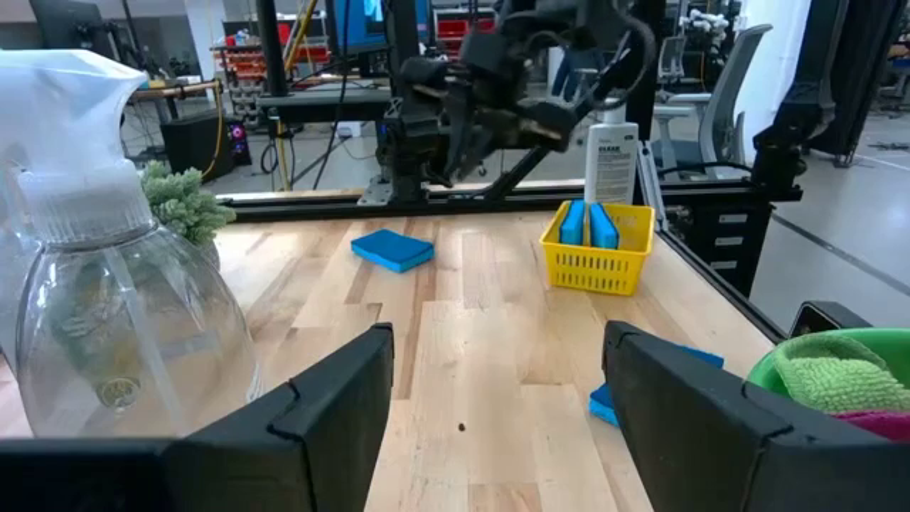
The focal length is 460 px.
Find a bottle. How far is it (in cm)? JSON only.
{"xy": [612, 158], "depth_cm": 61.8}
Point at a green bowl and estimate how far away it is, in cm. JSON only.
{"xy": [886, 342], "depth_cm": 19.2}
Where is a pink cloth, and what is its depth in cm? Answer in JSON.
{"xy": [886, 424], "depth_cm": 13.7}
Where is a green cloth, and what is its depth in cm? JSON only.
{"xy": [839, 379], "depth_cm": 14.7}
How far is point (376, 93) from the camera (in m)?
1.210
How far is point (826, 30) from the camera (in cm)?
65.3
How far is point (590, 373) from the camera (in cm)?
38.3
